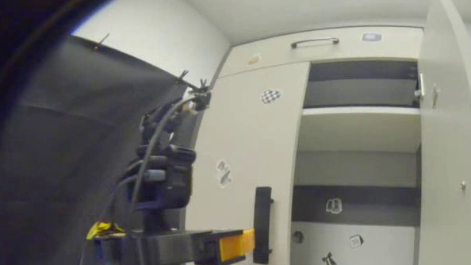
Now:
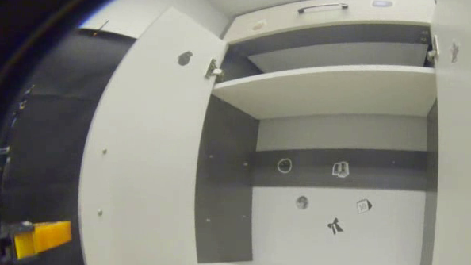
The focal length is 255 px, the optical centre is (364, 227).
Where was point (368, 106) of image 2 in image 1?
[360, 144]
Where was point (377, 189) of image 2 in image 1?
[368, 224]
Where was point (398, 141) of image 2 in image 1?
[388, 178]
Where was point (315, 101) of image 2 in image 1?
[309, 139]
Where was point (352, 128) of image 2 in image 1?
[344, 164]
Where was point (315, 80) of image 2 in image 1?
[312, 120]
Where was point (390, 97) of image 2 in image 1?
[382, 136]
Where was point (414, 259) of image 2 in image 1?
out of view
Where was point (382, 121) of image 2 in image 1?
[373, 158]
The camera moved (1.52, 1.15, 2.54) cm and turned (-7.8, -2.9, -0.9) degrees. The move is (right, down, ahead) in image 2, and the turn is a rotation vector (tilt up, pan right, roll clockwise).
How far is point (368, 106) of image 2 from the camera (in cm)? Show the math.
Match in image 1: (360, 144)
Lens distortion: too large to triangulate
Estimated depth ≈ 57.7 cm
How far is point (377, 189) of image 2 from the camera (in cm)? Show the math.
Match in image 1: (368, 224)
Lens distortion: too large to triangulate
Estimated depth ≈ 69.6 cm
